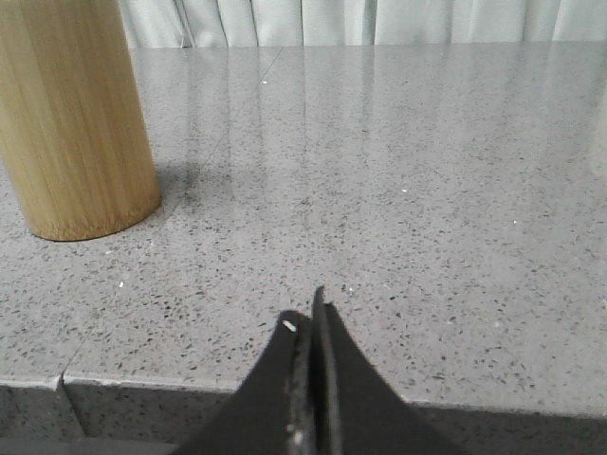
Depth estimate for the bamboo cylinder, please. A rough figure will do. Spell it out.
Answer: Two hundred thirty-nine millimetres
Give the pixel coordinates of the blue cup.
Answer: Not in view
